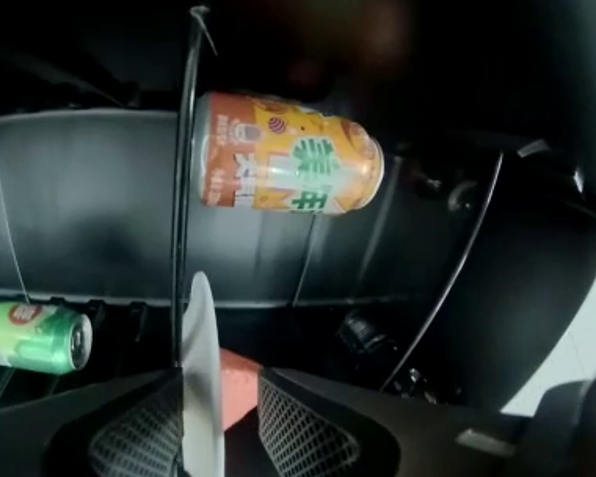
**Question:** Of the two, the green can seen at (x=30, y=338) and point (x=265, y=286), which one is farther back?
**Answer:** point (x=265, y=286)

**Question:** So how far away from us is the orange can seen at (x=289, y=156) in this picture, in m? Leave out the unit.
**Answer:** 0.113

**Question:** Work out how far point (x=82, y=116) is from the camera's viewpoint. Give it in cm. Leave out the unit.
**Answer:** 19.3

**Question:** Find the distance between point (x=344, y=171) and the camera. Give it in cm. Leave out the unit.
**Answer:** 13.0

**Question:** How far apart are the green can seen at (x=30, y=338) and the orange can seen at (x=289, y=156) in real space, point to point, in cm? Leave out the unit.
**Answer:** 24.1

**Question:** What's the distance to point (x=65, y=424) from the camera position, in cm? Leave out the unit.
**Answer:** 2.8

